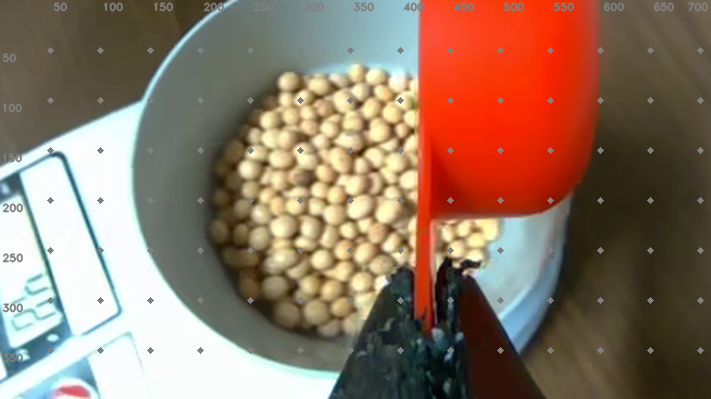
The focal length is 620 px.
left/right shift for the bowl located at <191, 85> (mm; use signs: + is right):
-66
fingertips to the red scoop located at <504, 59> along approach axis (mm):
19
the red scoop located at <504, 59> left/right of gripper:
right
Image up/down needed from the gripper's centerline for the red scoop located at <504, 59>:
up
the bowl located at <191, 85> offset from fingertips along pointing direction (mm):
98
